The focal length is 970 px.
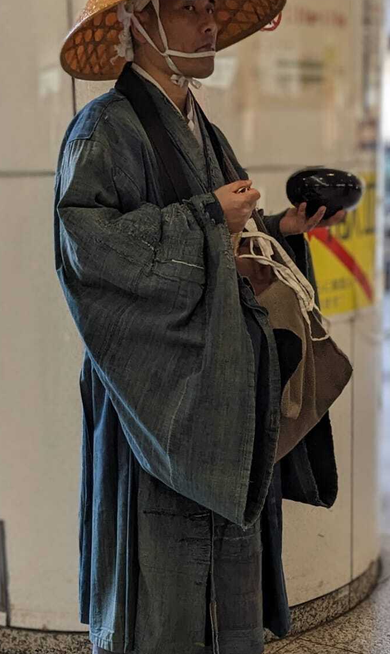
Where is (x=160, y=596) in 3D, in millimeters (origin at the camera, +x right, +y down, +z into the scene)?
(-76, 597, 2121)

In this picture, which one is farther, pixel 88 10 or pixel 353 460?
pixel 353 460

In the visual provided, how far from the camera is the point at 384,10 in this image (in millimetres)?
3324

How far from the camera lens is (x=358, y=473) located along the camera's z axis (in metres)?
3.19

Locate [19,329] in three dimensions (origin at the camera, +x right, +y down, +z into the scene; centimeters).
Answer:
(-50, 1, 278)

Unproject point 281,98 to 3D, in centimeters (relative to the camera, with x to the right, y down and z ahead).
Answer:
(25, -67, 288)

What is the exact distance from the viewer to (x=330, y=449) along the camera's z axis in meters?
2.37

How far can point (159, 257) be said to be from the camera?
195cm

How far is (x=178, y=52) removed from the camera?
2125 mm

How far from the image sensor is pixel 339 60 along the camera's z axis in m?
3.01

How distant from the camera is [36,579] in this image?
9.34ft

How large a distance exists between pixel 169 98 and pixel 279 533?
1063 millimetres

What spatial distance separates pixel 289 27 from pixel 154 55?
33.2 inches

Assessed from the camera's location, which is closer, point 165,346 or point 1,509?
point 165,346

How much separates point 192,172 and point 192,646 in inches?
41.4

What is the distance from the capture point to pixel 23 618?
286cm

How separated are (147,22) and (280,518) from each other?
120 cm

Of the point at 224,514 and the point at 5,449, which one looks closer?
the point at 224,514

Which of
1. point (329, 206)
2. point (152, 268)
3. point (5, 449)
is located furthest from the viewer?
point (5, 449)

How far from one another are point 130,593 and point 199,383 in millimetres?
539

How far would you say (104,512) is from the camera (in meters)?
2.21

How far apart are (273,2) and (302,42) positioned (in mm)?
523

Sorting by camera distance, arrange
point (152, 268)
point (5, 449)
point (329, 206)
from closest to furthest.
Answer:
point (152, 268) → point (329, 206) → point (5, 449)
